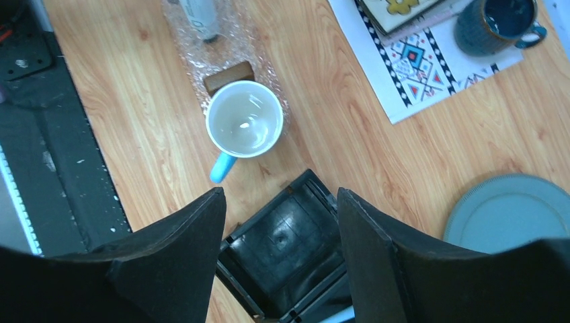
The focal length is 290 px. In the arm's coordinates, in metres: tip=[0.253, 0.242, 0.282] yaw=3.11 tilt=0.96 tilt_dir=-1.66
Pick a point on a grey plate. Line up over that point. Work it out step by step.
Grey plate: pixel (511, 211)
Going straight down, the gripper lands at: (265, 188)
Offset right in the picture ≈ 0.360 m
Offset up in the picture ≈ -0.037 m
Picture right, in the arm's axes = (cos(yaw), sin(yaw)) = (cos(3.11), sin(3.11)) = (-1.000, 0.032)
Picture up, in the arm's axes = (-sin(yaw), cos(yaw)) = (-0.032, -1.000)
Move = offset right × picture right + offset up × picture up = 0.360 × (-1.000, 0.032) + (-0.037) × (-0.032, -1.000) = (-0.359, 0.049) m
Target = tip + move = (0.253, 0.242) + (-0.359, 0.049) = (-0.106, 0.291) m
Length of the move = √((-0.359)² + 0.049²) = 0.362 m
Already lined up (within 0.02 m)? 0.362 ≥ 0.02, so no
